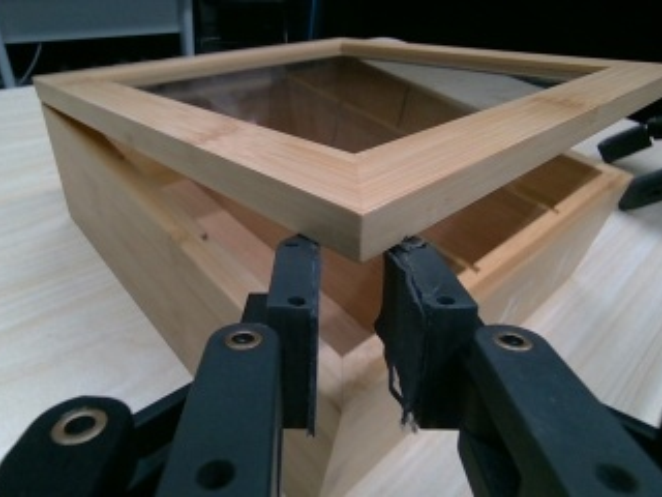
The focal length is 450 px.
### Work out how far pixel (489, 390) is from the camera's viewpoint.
About 65 millimetres

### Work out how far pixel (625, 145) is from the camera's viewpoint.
About 439 millimetres

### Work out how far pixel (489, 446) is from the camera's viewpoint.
About 70 millimetres

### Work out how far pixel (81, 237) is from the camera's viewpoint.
About 263 millimetres

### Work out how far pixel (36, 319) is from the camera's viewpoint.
About 212 millimetres

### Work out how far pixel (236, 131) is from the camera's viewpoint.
About 144 millimetres

